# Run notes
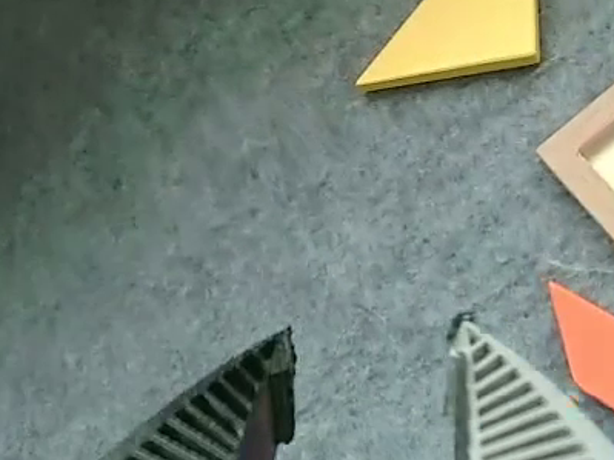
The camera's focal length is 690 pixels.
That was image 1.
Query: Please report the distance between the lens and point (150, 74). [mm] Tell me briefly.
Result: Roughly 331 mm.
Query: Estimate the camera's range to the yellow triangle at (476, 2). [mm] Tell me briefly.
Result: That's 254 mm.
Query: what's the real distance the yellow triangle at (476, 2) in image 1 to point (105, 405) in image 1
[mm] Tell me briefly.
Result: approx 229 mm
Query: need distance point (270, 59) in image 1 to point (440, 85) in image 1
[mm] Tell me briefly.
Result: Somewhere around 79 mm.
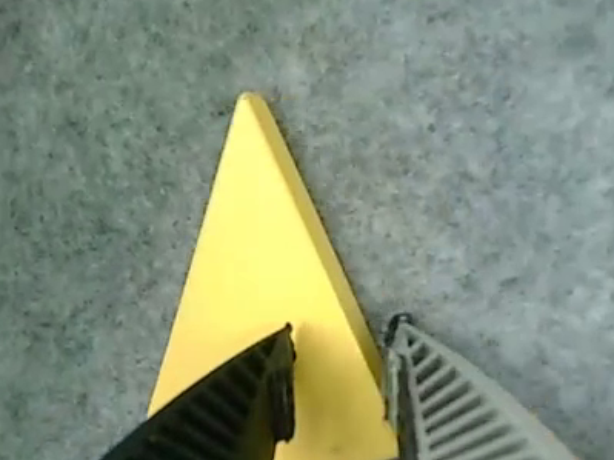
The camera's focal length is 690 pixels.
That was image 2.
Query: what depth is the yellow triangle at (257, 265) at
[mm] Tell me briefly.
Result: It's roughly 107 mm from the lens.
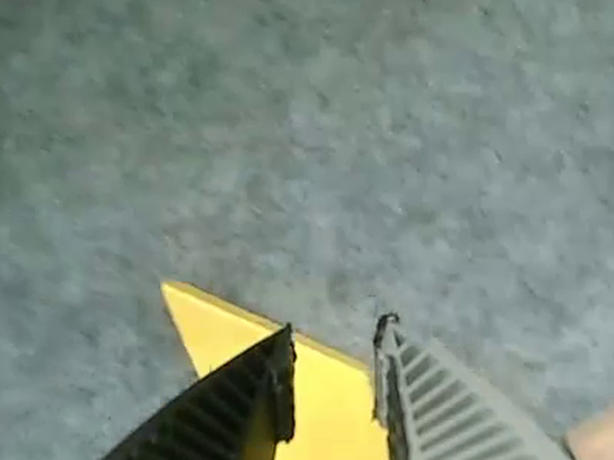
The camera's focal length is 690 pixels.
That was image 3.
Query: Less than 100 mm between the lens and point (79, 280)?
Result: no
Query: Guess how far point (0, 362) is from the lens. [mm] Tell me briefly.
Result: Its depth is about 183 mm.
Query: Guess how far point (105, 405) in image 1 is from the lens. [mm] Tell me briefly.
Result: 313 mm or so.
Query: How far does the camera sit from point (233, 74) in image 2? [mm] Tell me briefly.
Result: Around 106 mm.
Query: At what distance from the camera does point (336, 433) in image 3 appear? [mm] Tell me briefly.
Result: The camera is 162 mm from point (336, 433) in image 3.
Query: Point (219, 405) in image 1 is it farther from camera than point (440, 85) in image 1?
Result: no
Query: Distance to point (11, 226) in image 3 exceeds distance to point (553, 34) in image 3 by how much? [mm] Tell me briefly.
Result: Roughly 30 mm.
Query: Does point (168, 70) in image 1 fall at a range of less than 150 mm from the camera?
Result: no
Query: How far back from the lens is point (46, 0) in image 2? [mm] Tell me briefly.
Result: It's roughly 115 mm from the lens.
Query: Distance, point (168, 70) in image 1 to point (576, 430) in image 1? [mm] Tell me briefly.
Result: Close to 272 mm.
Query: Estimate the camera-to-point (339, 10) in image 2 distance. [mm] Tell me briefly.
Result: That's 99 mm.
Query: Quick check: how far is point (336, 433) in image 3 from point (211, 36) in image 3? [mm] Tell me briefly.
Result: I'd say 98 mm.
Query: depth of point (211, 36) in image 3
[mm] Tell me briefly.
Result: About 165 mm.
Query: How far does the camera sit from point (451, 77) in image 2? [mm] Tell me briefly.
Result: Close to 95 mm.
